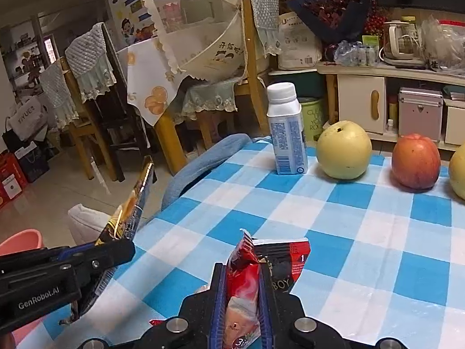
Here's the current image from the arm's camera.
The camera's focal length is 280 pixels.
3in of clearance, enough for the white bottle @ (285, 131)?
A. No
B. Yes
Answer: B
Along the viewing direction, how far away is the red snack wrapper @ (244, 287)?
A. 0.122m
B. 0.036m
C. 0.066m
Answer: A
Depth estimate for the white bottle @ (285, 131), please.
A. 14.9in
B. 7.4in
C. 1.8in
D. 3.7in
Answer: A
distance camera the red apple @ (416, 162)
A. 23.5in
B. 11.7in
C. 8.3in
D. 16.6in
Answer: B
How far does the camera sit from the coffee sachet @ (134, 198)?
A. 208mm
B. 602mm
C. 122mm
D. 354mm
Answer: A
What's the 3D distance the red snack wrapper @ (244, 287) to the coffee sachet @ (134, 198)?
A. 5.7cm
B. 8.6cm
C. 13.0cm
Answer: C
